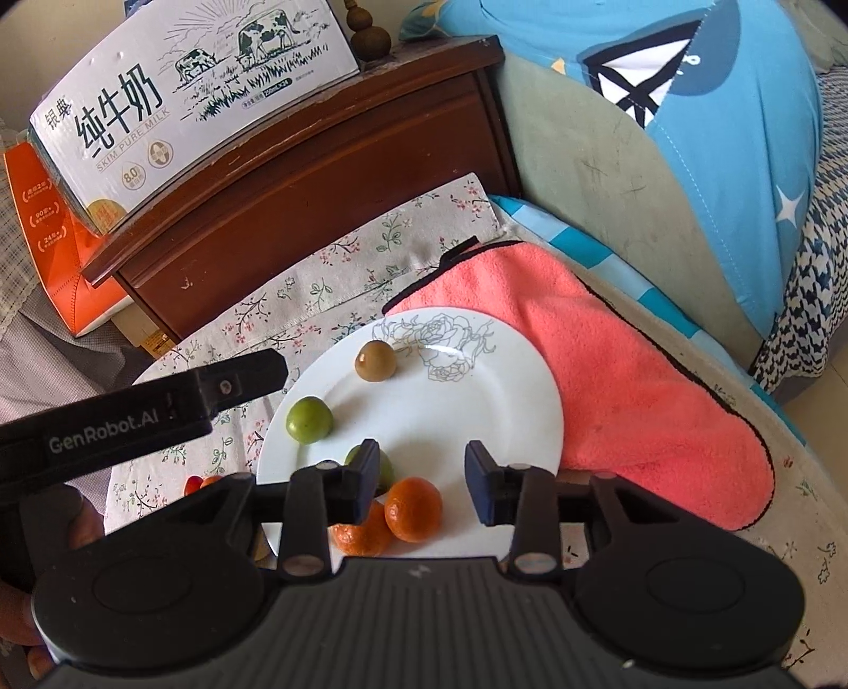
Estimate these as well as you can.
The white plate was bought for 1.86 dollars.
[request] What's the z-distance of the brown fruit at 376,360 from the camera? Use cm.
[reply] Around 26.6cm.
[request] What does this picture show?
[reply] A black gripper is held over a white plate of small round fruits on a floral cloth, with a pinkish-red towel beside it and a milk box on a wooden piece of furniture behind.
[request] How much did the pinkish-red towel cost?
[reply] Can't tell from the photo.
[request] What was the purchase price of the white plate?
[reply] 1.86 dollars
